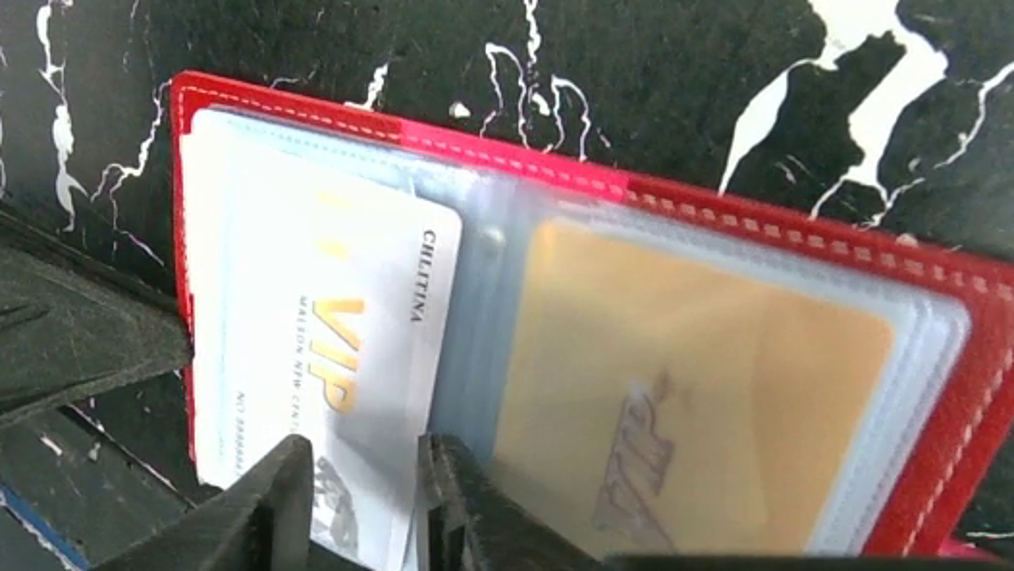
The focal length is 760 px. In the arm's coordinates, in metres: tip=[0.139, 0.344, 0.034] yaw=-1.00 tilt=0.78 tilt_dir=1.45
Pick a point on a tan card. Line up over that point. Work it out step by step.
Tan card: at (683, 404)
Where the gripper would land: (386, 432)
Error right in the picture: about 0.056 m
Error up in the picture: about 0.022 m
Picture right, in the arm's axes = (cos(yaw), sin(yaw)) = (cos(-1.00), sin(-1.00)) = (0.540, -0.841)
Picture up, in the arm's axes = (-sin(yaw), cos(yaw)) = (0.841, 0.540)
Move = error right * picture right + error up * picture up = 0.056 * (0.540, -0.841) + 0.022 * (0.841, 0.540) = (0.049, -0.035) m
Goal = tip + move = (0.139, 0.344) + (0.049, -0.035) = (0.188, 0.309) m
Length of the move = sqrt(0.049^2 + (-0.035)^2) = 0.060 m
Lined up already (within 0.02 m)? 0.060 >= 0.02, so no
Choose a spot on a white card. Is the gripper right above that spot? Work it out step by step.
White card: at (319, 267)
Where the gripper would land: (386, 432)
Error right in the picture: about -0.016 m
Error up in the picture: about 0.032 m
Picture right, in the arm's axes = (cos(yaw), sin(yaw)) = (cos(-1.00), sin(-1.00)) = (0.540, -0.841)
Picture up, in the arm's axes = (-sin(yaw), cos(yaw)) = (0.841, 0.540)
Move = error right * picture right + error up * picture up = -0.016 * (0.540, -0.841) + 0.032 * (0.841, 0.540) = (0.018, 0.031) m
Goal = tip + move = (0.139, 0.344) + (0.018, 0.031) = (0.157, 0.375) m
Length of the move = sqrt(0.018^2 + 0.031^2) = 0.036 m
Lined up (within 0.02 m)? 0.036 >= 0.02, so no
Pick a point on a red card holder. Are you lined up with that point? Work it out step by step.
Red card holder: at (966, 427)
Where the gripper would land: (386, 432)
Error right in the picture: about 0.092 m
Error up in the picture: about 0.027 m
Picture right, in the arm's axes = (cos(yaw), sin(yaw)) = (cos(-1.00), sin(-1.00)) = (0.540, -0.841)
Picture up, in the arm's axes = (-sin(yaw), cos(yaw)) = (0.841, 0.540)
Move = error right * picture right + error up * picture up = 0.092 * (0.540, -0.841) + 0.027 * (0.841, 0.540) = (0.072, -0.063) m
Goal = tip + move = (0.139, 0.344) + (0.072, -0.063) = (0.211, 0.281) m
Length of the move = sqrt(0.072^2 + (-0.063)^2) = 0.096 m
Lined up (within 0.02 m)? 0.096 >= 0.02, so no
